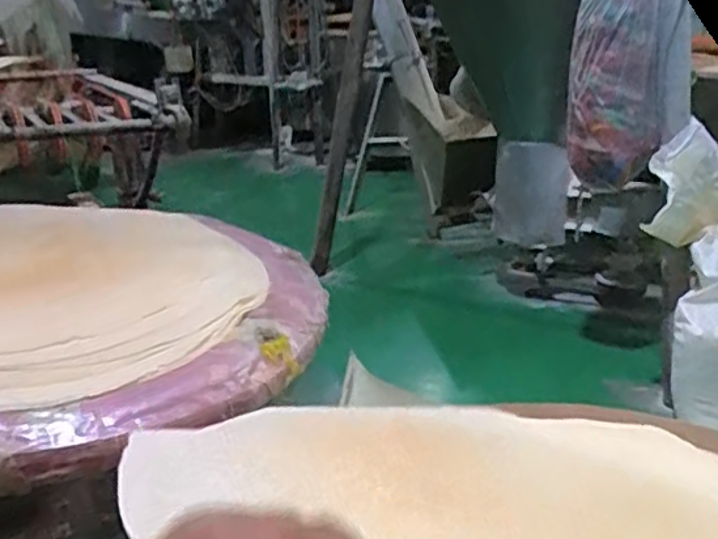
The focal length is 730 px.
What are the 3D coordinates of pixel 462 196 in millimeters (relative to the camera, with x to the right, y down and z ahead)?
(349, -245, 2444)

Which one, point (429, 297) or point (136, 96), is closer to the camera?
point (136, 96)

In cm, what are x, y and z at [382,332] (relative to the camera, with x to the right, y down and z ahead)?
(6.7, 18.0, 205.8)

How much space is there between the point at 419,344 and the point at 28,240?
45.26 inches

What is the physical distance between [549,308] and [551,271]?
10.8 centimetres

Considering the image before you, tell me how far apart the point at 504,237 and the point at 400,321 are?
446 millimetres

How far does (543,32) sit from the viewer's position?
70.33 inches

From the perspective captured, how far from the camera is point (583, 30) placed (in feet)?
4.72

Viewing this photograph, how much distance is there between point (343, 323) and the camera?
2.08m

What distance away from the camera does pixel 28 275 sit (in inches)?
40.24

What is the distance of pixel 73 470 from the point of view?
77.3 centimetres

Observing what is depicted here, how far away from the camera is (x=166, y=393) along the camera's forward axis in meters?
0.84

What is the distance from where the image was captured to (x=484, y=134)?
198.4 cm

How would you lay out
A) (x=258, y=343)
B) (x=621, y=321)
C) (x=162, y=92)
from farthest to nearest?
(x=621, y=321)
(x=162, y=92)
(x=258, y=343)

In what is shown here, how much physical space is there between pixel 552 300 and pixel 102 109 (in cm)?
132.5

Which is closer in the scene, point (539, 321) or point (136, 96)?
point (136, 96)

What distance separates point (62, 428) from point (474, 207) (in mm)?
1863

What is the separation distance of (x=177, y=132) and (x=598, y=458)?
1.06 m

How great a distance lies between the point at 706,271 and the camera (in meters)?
1.43

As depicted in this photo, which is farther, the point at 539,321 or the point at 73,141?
the point at 539,321

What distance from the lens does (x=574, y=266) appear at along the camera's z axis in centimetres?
205.6

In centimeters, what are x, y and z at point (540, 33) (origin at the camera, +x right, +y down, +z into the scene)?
(45.1, -58.6, 178.8)

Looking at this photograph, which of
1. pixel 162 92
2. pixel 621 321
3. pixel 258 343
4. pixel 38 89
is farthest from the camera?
pixel 38 89
